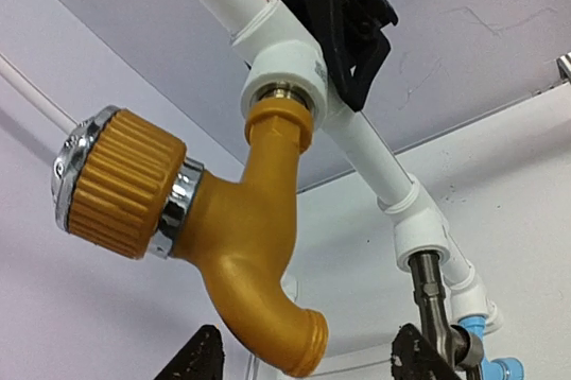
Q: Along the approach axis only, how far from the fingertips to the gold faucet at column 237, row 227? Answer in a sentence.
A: The gripper's remaining advance to be level with the gold faucet at column 237, row 227 is 1.3 centimeters.
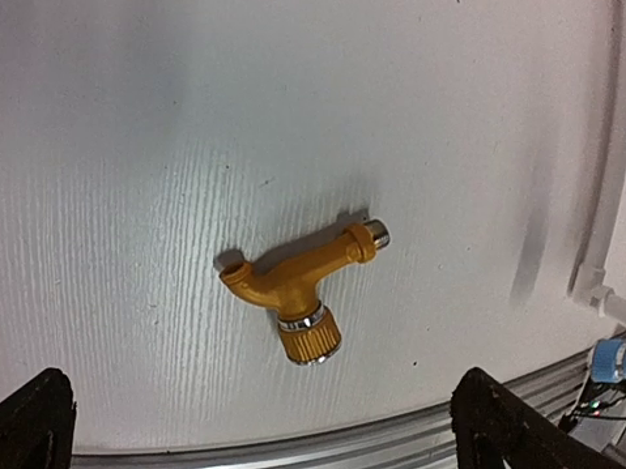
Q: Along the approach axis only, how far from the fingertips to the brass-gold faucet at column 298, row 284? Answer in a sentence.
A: The gripper's remaining advance to be level with the brass-gold faucet at column 298, row 284 is 15.0 centimeters.
